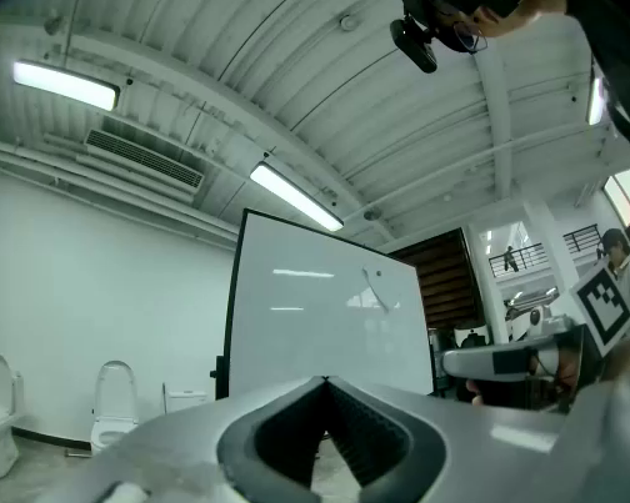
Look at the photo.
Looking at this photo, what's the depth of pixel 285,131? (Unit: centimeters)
145.8 centimeters
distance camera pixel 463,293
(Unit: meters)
2.640 meters
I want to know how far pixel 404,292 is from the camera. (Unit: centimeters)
106.6 centimeters
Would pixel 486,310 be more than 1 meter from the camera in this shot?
Yes
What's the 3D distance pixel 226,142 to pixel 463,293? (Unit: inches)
151.5 inches
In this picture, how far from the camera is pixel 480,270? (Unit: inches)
89.2 inches
